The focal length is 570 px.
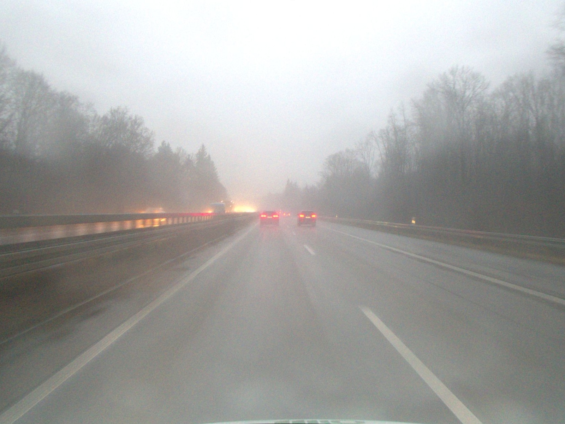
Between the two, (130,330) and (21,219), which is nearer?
(130,330)

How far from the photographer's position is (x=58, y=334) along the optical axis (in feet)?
23.6

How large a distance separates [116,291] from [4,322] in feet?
11.5

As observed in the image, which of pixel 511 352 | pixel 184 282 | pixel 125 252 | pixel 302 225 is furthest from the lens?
pixel 302 225

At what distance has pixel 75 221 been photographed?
11.5 m

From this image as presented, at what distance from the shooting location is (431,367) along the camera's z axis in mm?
5728

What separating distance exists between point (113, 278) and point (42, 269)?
130cm

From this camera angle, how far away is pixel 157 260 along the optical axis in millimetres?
14788

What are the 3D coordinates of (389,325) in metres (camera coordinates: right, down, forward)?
(1.46, 1.48, 7.78)

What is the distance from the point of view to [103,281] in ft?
33.5

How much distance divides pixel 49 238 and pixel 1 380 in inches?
224

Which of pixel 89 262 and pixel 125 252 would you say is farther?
pixel 125 252

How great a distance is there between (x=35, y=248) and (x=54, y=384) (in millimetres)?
6141

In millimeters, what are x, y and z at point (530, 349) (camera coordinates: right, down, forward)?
(2758, 1460, 6318)

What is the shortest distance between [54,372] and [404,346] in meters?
3.80

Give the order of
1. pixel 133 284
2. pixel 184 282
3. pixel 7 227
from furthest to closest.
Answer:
pixel 184 282 > pixel 133 284 > pixel 7 227

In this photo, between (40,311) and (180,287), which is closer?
(40,311)

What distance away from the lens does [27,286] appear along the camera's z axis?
10.1 metres

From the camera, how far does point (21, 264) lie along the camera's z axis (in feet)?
29.1

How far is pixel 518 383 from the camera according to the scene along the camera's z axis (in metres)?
5.23

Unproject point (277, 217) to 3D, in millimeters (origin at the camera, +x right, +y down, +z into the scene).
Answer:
(-495, 551, 55638)

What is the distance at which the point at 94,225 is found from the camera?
514 inches

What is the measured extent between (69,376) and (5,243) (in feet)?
15.1
